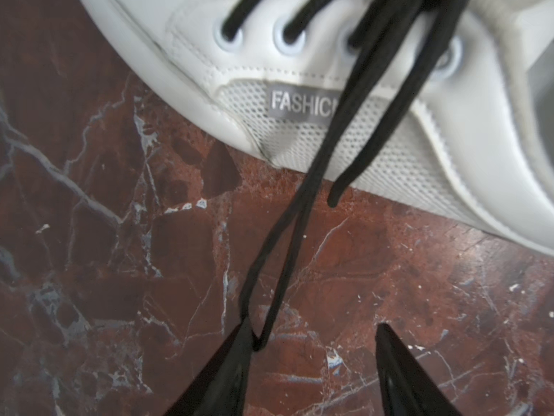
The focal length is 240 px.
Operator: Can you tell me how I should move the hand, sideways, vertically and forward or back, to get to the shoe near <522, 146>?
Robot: Should be 4.7 cm to the right, 7.3 cm up and 0.8 cm back.
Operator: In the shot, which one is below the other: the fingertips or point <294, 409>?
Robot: Point <294, 409> appears below the fingertips in the shot.
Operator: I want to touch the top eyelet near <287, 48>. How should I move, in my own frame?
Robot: It needs 0.7 cm to the left, 9.2 cm up and 1.9 cm forward.
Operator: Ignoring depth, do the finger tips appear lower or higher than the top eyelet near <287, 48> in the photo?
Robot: In the photo, the finger tips appear lower than the top eyelet near <287, 48>.
